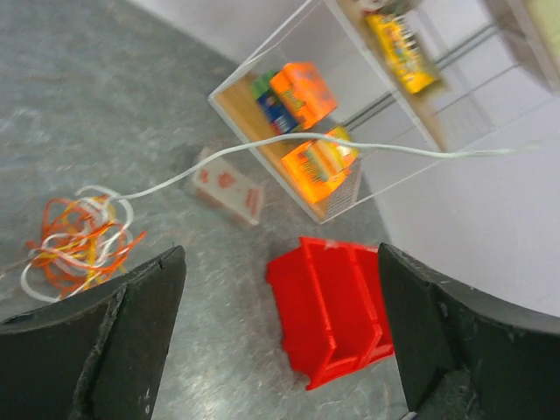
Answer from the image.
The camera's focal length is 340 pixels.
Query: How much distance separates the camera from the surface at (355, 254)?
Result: Roughly 55.9 centimetres from the viewpoint.
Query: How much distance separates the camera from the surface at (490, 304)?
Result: Roughly 8.4 centimetres from the viewpoint.
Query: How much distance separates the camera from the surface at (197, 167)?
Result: Roughly 43.7 centimetres from the viewpoint.
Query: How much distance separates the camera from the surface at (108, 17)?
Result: Roughly 47.4 centimetres from the viewpoint.
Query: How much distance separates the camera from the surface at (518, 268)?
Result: Roughly 74.4 centimetres from the viewpoint.
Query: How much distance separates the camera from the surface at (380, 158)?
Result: Roughly 98.3 centimetres from the viewpoint.
